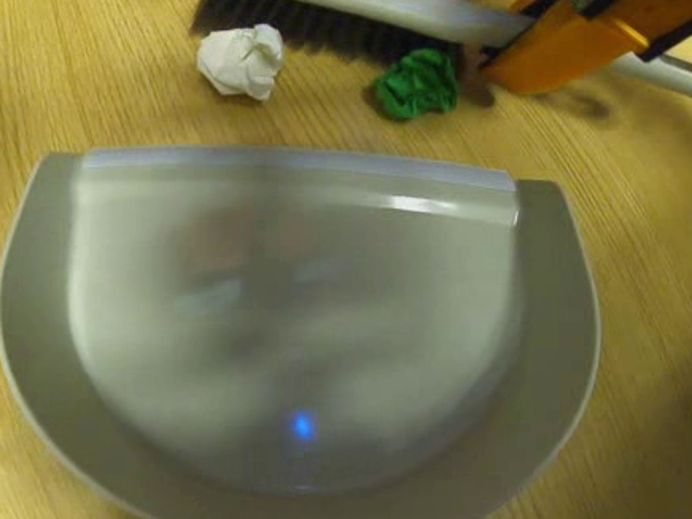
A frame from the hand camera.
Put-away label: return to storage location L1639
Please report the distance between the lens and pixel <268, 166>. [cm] 17
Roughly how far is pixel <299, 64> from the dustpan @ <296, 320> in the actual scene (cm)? 14
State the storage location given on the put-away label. L1639
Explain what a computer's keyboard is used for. A keyboard is used to type text and enter commands into a computer.
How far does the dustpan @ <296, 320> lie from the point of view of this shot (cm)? 16
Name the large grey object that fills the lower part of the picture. A dustpan
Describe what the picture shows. A grey dustpan lies on a wood-grain surface, with a crumpled white piece and a crumpled green piece above it, near a dark-bristled brush and an orange gripper.
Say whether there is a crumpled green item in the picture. Yes, there is.
